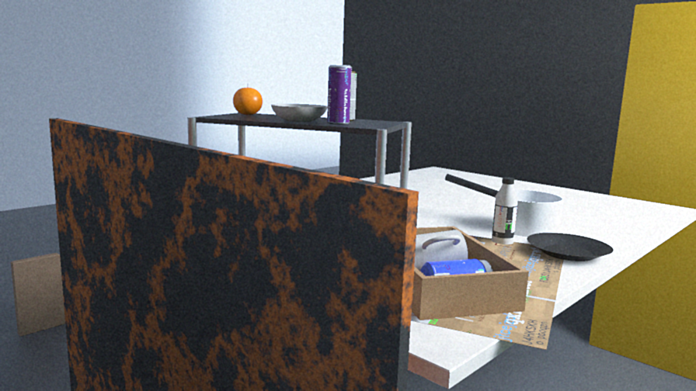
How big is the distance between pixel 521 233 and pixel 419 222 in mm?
280

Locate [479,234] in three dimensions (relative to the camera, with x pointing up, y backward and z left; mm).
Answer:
(-104, -1465, -349)

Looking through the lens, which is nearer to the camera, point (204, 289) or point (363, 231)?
point (363, 231)

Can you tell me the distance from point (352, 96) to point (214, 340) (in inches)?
27.26

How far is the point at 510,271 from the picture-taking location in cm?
96.3

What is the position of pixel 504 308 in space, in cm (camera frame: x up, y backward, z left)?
(-19.8, -97.1, -27.5)

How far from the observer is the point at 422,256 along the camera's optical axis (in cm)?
104.6

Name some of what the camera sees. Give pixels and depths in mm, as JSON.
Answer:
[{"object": "bottle", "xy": [505, 213], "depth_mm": 1367}, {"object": "can", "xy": [339, 95], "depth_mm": 1258}, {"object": "bowl", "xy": [299, 112], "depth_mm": 1277}, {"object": "plate", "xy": [569, 246], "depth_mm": 1372}]

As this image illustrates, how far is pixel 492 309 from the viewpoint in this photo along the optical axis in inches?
38.00

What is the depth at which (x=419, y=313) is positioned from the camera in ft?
3.066

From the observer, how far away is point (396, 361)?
660 mm

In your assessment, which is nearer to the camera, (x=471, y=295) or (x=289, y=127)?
(x=471, y=295)

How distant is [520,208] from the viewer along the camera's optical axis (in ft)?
4.753

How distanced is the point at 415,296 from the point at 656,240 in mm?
910

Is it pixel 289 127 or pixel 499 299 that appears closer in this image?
pixel 499 299

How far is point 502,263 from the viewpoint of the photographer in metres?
1.033

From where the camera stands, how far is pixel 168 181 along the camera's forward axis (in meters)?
0.978

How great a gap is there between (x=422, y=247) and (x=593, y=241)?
0.563m
